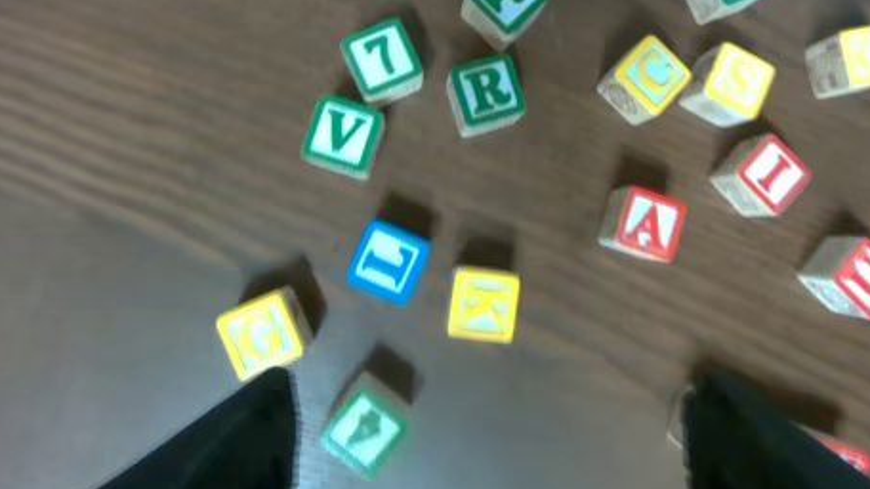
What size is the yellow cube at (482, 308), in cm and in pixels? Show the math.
True size ≈ 3.1 cm
Opposite edges: (479, 338), (488, 270)
Size in pixels = √((488 − 479)² + (338 − 270)²) = 69 px
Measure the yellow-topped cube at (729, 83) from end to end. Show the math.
True size ≈ 3.9 cm
Opposite edges: (710, 122), (745, 52)
Size in pixels = √((745 − 710)² + (122 − 52)²) = 78 px
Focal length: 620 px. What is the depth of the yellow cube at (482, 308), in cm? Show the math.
Depth = focal length × true size / size in pixels = 620 × 3.1 / 69 = 27.9 cm
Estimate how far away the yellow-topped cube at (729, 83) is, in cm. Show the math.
Depth = focal length × true size / size in pixels = 620 × 3.9 / 78 = 31.0 cm
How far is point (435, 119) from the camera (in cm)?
31.6
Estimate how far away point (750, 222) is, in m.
0.333
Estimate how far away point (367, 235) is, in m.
0.278
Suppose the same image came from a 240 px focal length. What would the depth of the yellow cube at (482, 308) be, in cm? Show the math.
Depth = focal length × true size / size in pixels = 240 × 3.1 / 69 = 10.8 cm
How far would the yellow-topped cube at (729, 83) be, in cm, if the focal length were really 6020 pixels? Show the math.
Depth = focal length × true size / size in pixels = 6020 × 3.9 / 78 = 301.0 cm
